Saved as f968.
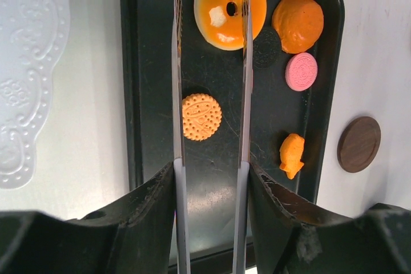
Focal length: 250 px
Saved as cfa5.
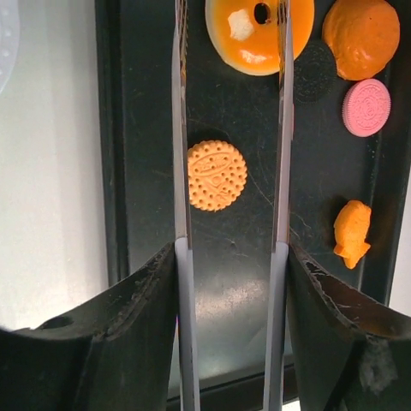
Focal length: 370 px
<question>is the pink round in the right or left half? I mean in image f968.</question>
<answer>right</answer>
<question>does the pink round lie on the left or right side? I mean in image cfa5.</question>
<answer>right</answer>
